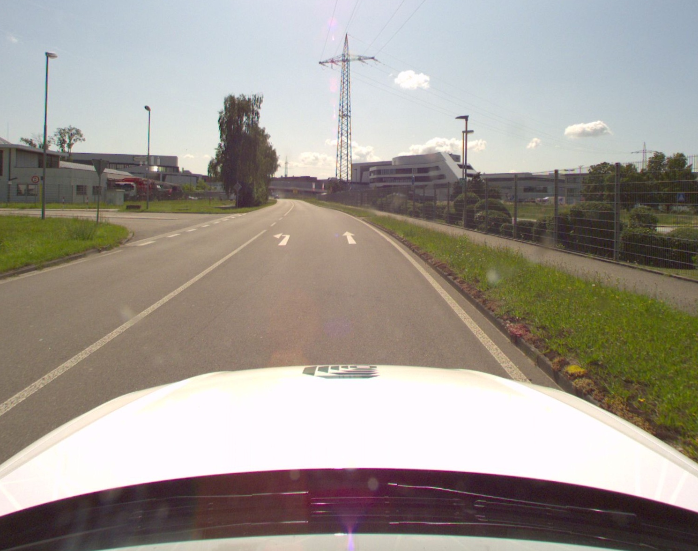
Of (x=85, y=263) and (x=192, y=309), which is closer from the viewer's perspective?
(x=192, y=309)

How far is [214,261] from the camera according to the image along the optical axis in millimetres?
10735

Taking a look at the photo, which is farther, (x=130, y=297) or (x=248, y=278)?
(x=248, y=278)

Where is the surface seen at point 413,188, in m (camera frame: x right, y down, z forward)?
(4.29, -5.73, 30.06)

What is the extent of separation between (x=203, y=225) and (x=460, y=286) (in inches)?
764

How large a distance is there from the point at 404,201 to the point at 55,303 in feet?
90.7

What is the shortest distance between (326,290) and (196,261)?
4767 mm

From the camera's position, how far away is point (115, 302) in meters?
6.67

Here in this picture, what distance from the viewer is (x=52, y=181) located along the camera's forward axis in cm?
5148

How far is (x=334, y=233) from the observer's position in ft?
60.0

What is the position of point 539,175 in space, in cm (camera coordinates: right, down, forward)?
(548, -285, 1296)

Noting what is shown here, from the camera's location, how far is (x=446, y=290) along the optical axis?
24.1ft

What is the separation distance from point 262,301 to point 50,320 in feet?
8.99

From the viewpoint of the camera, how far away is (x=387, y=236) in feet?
54.2

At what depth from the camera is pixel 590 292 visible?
631cm

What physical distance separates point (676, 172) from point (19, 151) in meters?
64.3

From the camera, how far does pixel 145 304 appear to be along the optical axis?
6583mm

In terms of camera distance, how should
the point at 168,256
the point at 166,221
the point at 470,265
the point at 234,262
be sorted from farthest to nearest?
the point at 166,221 > the point at 168,256 > the point at 234,262 > the point at 470,265

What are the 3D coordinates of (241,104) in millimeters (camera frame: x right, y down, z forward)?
(-13408, -20813, 53245)

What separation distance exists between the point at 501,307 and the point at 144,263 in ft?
27.4

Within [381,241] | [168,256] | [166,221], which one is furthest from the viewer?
[166,221]

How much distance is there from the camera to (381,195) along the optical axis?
42.1 m

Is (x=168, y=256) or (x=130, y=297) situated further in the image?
(x=168, y=256)
